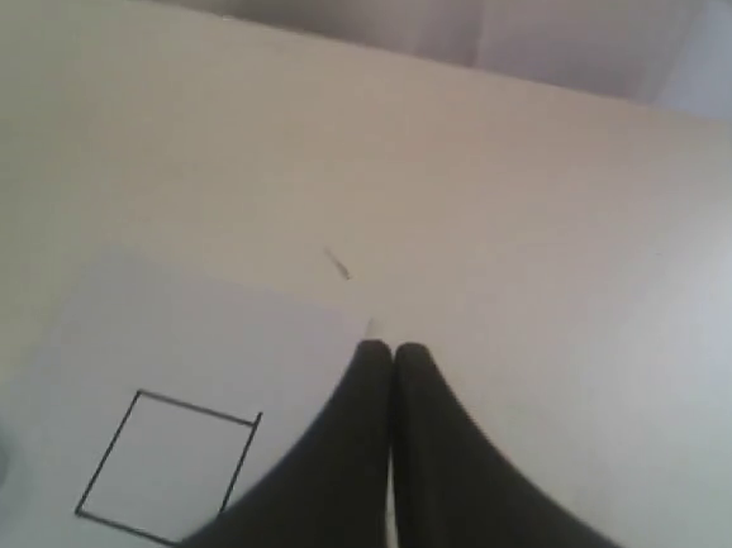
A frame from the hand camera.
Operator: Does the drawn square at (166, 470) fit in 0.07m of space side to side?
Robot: no
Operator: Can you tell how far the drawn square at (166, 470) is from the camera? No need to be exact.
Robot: 40cm
